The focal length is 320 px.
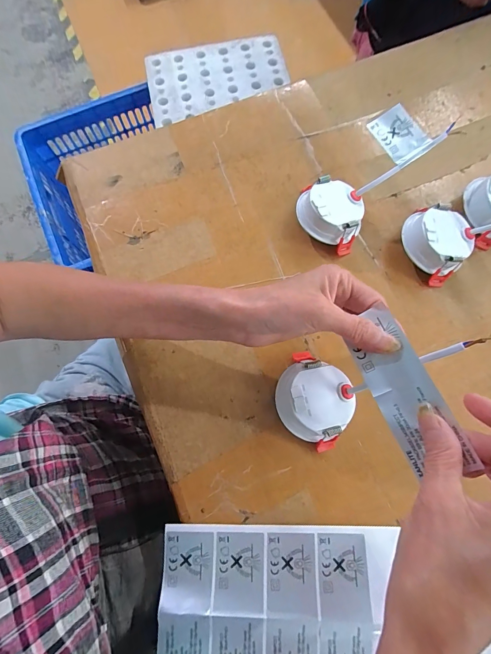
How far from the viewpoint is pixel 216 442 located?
0.296m

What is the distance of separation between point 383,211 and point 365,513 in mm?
308

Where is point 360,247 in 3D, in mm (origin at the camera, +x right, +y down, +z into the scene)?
(125, -87, 352)

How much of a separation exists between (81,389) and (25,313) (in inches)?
7.49

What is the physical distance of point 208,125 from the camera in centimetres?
39.3

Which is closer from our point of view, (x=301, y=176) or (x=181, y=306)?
(x=181, y=306)

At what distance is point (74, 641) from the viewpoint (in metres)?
0.197

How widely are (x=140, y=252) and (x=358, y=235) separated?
23.8 centimetres

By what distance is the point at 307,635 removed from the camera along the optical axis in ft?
0.834

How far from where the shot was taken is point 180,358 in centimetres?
32.0

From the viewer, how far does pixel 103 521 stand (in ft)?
1.020

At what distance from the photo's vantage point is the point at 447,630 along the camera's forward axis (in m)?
0.144

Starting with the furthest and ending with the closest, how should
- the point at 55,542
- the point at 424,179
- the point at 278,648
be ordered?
the point at 424,179 > the point at 278,648 > the point at 55,542

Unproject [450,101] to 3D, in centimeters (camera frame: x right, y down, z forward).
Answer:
(25.1, -27.6, 39.5)

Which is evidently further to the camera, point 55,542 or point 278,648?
point 278,648

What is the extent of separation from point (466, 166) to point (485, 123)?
0.068 m

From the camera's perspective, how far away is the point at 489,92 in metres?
0.406

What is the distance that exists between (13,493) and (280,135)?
42.3 cm

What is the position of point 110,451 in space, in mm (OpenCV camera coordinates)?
(-146, 135, 351)

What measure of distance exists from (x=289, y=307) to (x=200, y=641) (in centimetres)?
27.2

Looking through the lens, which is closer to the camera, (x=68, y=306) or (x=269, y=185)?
(x=68, y=306)

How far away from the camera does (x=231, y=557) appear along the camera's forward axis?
0.271 metres

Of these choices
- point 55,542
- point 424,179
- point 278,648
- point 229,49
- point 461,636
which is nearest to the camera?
point 461,636
